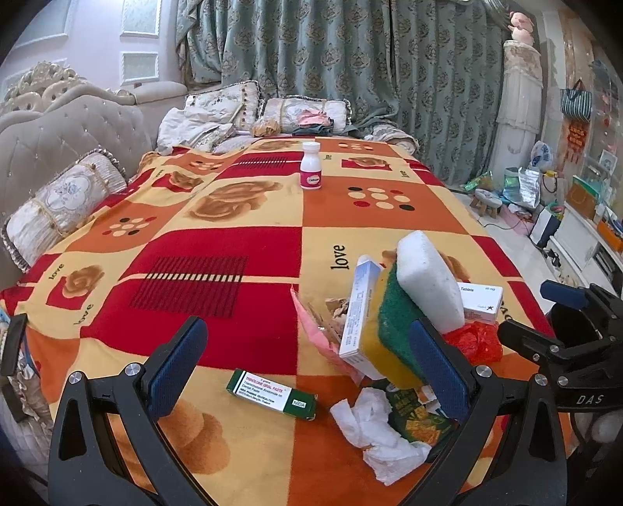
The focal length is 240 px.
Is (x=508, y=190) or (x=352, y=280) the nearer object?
(x=352, y=280)

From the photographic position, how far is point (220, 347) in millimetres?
221

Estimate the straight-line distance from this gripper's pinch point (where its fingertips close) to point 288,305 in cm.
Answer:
14.4

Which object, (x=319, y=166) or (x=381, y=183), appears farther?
(x=381, y=183)

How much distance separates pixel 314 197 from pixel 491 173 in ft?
6.57

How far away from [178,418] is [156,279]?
0.669 feet

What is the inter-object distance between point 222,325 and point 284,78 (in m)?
1.89

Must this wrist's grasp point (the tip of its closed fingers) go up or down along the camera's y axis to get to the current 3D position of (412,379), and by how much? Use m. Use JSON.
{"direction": "down", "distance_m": 0.054}

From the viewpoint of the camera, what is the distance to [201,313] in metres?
0.25

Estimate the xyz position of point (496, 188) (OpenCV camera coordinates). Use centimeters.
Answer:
(169.0, -59.2, 160.6)

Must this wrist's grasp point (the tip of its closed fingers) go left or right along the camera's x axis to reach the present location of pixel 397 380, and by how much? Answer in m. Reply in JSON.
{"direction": "right", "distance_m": 0.063}

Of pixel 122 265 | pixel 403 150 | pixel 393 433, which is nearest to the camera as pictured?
pixel 393 433

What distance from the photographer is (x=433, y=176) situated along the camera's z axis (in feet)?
2.18

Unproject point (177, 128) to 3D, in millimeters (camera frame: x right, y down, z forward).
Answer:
(-904, -875, 1317)

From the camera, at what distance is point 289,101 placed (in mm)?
1472

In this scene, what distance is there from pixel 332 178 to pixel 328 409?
52.6cm

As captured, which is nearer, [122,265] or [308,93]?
[122,265]

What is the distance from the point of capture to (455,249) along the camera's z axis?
0.36 metres

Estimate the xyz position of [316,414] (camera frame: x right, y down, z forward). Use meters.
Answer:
(0.007, 0.137, 0.172)

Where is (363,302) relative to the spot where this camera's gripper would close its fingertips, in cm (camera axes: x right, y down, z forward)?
(4.4, 0.3, 5.1)

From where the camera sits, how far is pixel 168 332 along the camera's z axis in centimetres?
22.8

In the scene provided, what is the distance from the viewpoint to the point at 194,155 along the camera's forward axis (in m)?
0.96

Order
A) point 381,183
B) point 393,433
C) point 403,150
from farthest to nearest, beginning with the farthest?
point 403,150 > point 381,183 > point 393,433

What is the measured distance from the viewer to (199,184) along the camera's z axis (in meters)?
0.71

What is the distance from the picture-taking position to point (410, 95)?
156.1cm

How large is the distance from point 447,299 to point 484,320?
0.07m

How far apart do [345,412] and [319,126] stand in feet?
4.57
